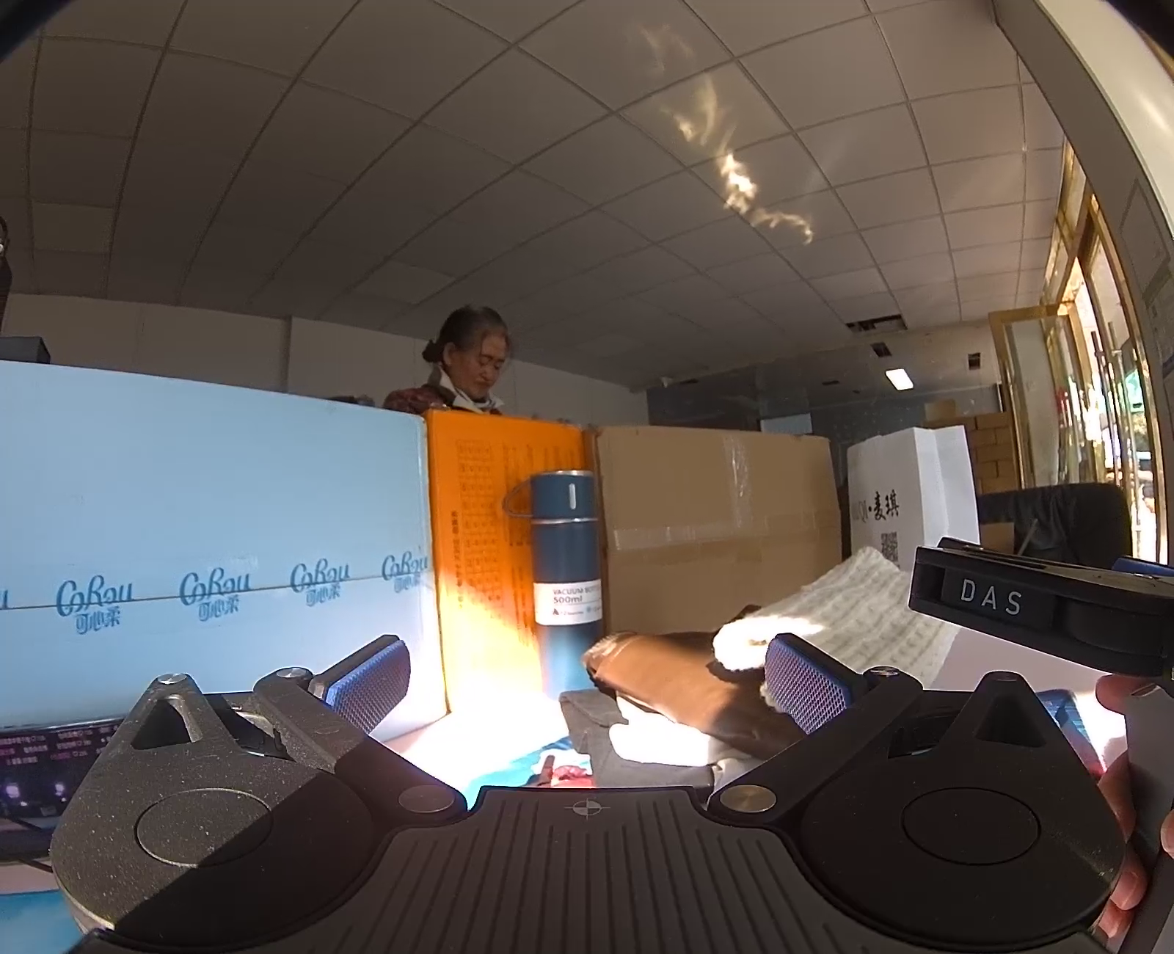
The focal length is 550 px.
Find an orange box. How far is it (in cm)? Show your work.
Position in the image: (478, 459)
Endpoints: (504, 417), (520, 692)
Span in pixels = sqrt((520 - 504)^2 + (692 - 417)^2) = 275 px
Real span ≈ 27.4 cm
Distance = focal length * real span / span in pixels = 550 * 27.4 / 275 = 54.8 cm
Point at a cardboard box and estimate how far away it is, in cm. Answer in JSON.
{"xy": [715, 521], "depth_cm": 65.2}
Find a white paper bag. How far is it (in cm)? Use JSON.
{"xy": [910, 481], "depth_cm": 65.7}
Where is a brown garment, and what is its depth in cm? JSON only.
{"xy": [674, 677], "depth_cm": 36.6}
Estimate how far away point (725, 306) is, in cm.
403.5
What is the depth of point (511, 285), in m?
3.580
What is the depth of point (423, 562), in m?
0.454
